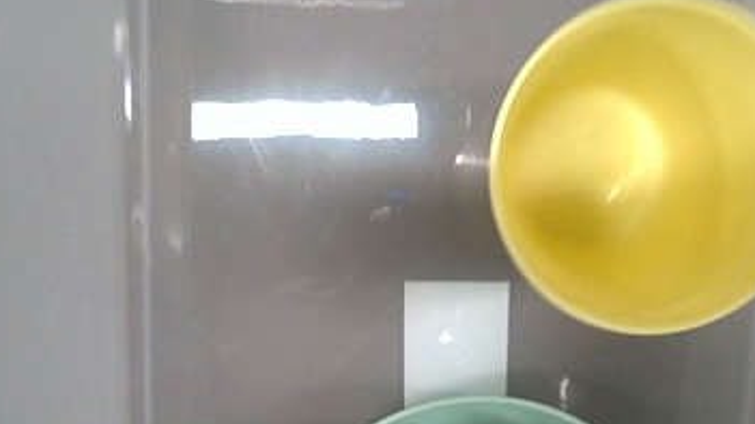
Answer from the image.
Judging by the image, how wide do you think the small white label is? A rough figure will do. Answer: 35 mm
Give me the depth of the small white label. A rough figure will do. Answer: 286 mm
